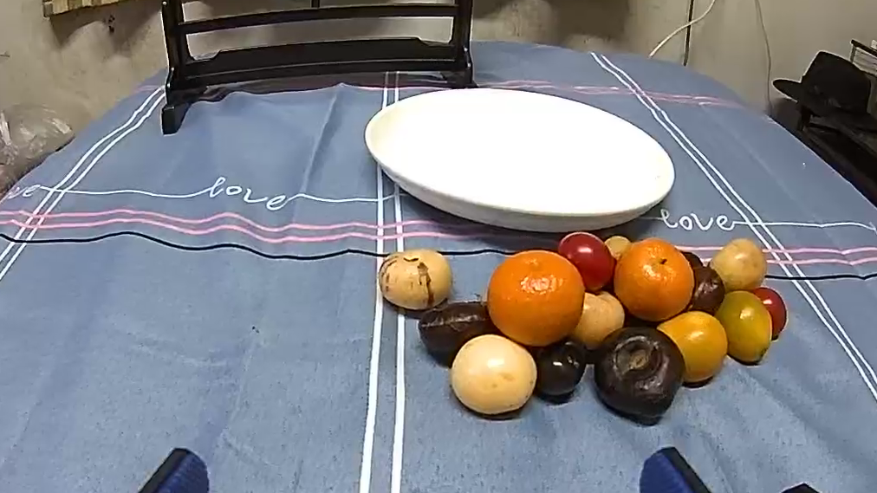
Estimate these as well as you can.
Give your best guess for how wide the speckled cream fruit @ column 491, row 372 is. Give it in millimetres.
Just about 39 mm.

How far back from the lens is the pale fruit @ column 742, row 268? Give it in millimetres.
Estimated at 295 mm.

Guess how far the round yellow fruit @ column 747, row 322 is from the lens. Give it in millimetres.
I'd estimate 264 mm.

